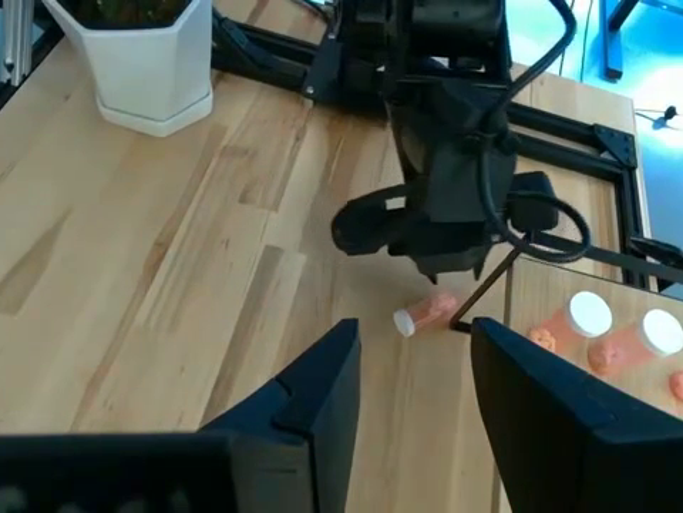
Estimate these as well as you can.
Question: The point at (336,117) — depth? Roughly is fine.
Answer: about 0.58 m

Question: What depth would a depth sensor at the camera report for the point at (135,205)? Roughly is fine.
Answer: about 0.49 m

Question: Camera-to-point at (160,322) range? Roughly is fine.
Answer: about 0.44 m

